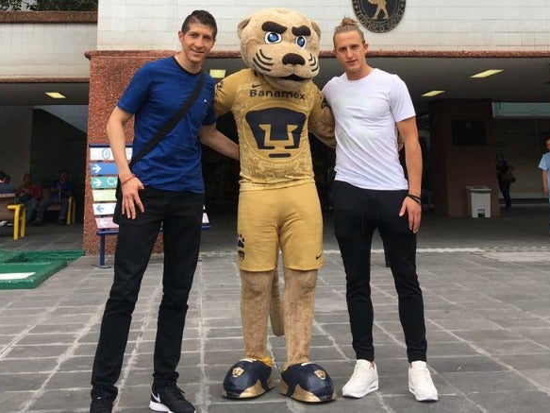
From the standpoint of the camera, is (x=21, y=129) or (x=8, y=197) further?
(x=21, y=129)

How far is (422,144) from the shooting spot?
1618 cm

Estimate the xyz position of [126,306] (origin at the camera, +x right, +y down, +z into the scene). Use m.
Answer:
(-0.68, 0.46, 2.24)

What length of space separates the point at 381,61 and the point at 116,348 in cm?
757

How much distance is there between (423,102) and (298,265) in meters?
13.2

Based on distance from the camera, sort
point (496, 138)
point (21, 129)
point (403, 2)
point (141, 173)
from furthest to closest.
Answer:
1. point (496, 138)
2. point (21, 129)
3. point (403, 2)
4. point (141, 173)

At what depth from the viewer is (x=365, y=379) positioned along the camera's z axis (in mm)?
2507

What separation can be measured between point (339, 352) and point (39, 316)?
264 cm

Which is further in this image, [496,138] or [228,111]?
[496,138]

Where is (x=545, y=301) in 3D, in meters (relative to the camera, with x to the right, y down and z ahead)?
(2.50, 0.88, 4.52)

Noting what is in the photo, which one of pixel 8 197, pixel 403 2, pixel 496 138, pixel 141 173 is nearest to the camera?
pixel 141 173

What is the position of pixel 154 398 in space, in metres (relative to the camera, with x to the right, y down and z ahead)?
(-0.58, 0.92, 2.34)

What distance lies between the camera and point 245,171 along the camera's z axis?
265 centimetres

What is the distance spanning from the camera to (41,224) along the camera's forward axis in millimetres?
13765

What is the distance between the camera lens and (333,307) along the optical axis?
4.42m

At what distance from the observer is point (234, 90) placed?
265cm

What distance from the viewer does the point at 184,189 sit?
236 centimetres

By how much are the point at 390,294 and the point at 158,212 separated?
10.6 ft

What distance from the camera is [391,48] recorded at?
8.07 metres

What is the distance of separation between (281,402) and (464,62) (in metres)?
8.27

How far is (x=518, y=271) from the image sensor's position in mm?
6056

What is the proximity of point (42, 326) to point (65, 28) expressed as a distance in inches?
294
